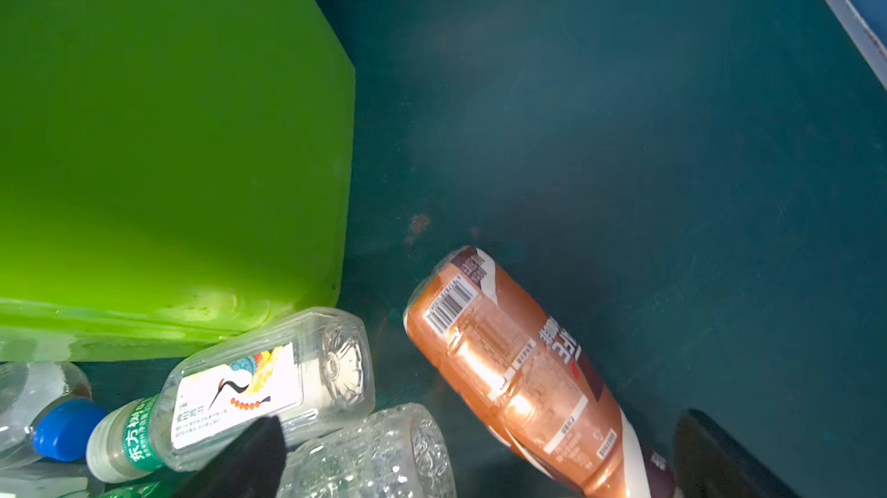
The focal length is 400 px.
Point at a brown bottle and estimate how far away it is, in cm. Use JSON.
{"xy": [524, 385], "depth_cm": 17.3}
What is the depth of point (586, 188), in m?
0.258
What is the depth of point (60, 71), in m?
0.116
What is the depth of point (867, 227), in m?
0.212
